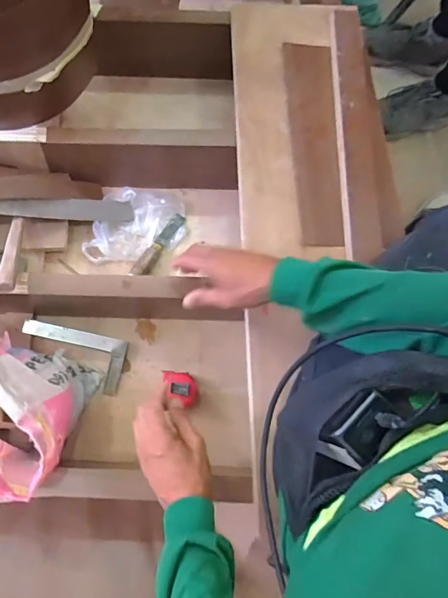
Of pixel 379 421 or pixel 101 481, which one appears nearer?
pixel 379 421

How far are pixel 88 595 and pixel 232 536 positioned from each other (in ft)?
0.819

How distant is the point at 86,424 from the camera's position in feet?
2.332

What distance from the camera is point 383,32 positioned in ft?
4.113

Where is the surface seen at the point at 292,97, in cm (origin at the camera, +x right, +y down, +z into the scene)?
(10.9, -36.9, 78.2)

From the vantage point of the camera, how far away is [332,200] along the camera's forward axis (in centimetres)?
74.3

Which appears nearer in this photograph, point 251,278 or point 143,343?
point 251,278

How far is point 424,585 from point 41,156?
2.604 ft

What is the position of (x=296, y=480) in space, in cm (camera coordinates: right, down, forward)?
(6.0, 17.4, 42.7)

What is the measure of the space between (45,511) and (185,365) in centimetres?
35.0

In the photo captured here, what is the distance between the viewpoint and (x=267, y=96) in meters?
0.768

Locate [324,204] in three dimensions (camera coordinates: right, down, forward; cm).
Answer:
(15.3, -16.2, 74.1)

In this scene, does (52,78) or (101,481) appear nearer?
(101,481)

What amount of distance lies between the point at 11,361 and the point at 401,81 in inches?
51.09

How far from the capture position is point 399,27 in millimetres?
1251

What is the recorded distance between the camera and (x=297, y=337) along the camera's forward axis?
0.634 m

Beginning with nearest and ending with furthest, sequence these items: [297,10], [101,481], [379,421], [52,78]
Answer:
1. [379,421]
2. [101,481]
3. [52,78]
4. [297,10]

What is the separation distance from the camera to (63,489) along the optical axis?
0.538m

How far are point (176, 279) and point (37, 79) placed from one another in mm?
396

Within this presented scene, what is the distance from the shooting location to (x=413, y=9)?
125.5 cm

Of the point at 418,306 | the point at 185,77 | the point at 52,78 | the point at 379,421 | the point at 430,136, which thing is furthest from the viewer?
the point at 430,136

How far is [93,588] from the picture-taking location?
1.964ft

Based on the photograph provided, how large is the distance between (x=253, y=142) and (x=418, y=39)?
0.775 metres
